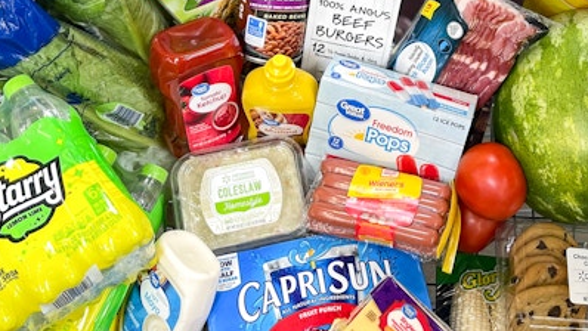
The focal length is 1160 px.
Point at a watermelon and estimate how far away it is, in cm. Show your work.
Position in the image: (572, 121)
Endpoints: (562, 14), (581, 222)
Apparent size = √((581 - 562)² + (222 - 14)²) = 209 px
Real size ≈ 22.0 cm
Distance = focal length × real size / apparent size = 1160 × 22.0 / 209 = 122.1 cm
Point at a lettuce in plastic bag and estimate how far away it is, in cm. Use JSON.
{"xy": [40, 58], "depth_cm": 119.5}
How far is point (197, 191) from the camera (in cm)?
121.6
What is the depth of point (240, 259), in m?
1.177
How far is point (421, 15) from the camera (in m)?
1.237
